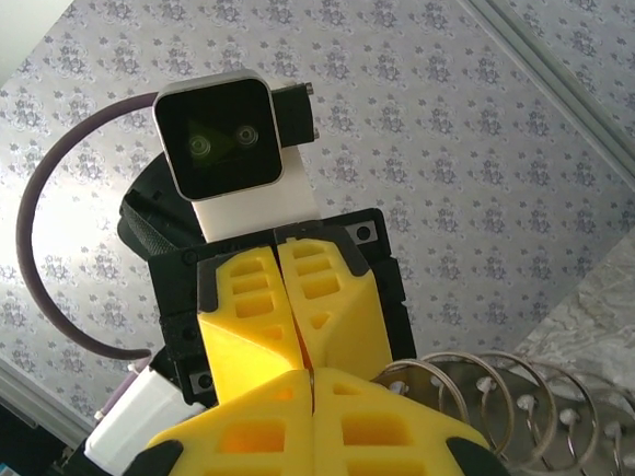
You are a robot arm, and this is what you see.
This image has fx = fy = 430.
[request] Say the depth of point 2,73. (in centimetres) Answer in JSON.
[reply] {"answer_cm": 218.9}
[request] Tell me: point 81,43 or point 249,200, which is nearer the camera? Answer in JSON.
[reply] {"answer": "point 249,200"}
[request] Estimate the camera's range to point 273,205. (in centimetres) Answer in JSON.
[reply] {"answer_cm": 18.3}
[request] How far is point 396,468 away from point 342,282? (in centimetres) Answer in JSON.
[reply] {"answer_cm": 6.7}
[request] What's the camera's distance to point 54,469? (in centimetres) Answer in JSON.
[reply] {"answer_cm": 81.9}
